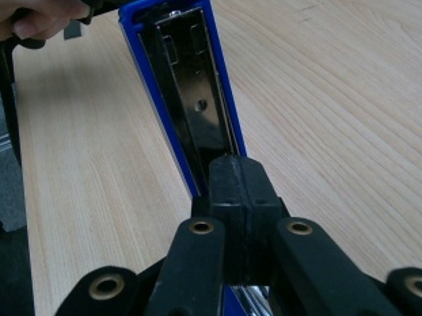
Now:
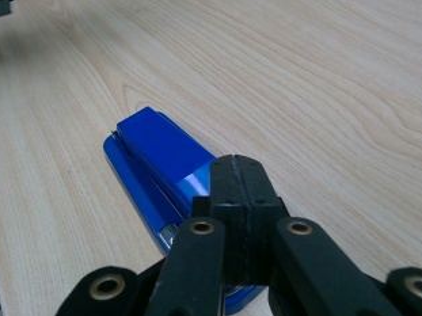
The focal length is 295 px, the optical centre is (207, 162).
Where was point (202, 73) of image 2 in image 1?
[302, 153]
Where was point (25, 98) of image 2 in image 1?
[91, 151]
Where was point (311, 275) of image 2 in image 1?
on the gripper
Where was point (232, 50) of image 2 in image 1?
[339, 124]
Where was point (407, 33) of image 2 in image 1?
out of view
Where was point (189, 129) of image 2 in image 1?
hidden
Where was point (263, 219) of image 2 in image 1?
on the gripper
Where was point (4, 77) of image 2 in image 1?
[70, 119]
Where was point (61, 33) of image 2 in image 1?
[133, 69]
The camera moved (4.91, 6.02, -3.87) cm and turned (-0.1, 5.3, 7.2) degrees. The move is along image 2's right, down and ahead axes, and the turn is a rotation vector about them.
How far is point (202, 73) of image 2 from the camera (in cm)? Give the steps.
In image 1: (302, 153)
Lens distortion: small
Without the rotation = (302, 153) rotated by (0.1, -5.3, -7.2) degrees = (271, 143)
Shift in y = 143 - 73 = 70 px
Pixels from centre = 143 - 162 = -19 px
Depth = (focal length · move down - pixels from centre · move ahead) / shift = (295 · 6.02 - (-19) · (-3.87)) / 70 = (1775.9 - 73.53) / 70 = 1702.37 / 70 = 24.3 cm
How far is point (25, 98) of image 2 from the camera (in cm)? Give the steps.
In image 1: (91, 151)
Lens distortion: small
Without the rotation = (91, 151) rotated by (0.1, -5.3, -7.2) degrees = (58, 167)
Shift in y = 167 - 98 = 69 px
Pixels from centre = 167 - 162 = 5 px
Depth = (focal length · move down - pixels from centre · move ahead) / shift = (295 · 6.02 - 5 · (-3.87)) / 69 = (1775.9 - (-19.35)) / 69 = 1795.25 / 69 = 26.0 cm
